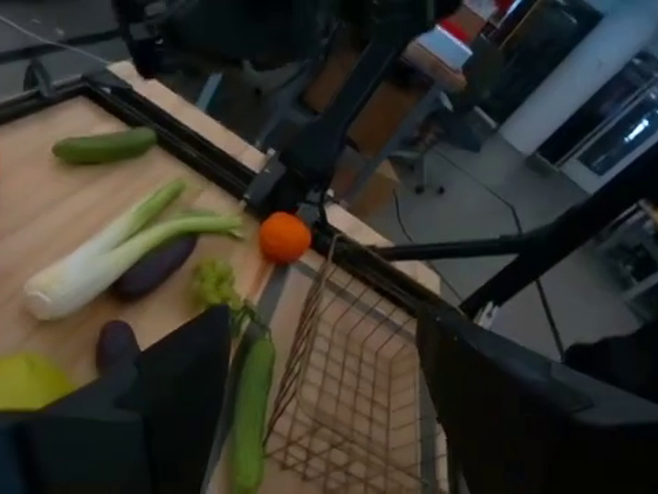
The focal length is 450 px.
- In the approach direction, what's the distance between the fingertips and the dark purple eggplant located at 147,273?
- about 359 mm
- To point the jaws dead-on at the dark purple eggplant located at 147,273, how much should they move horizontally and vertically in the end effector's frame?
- left by 170 mm / down by 137 mm
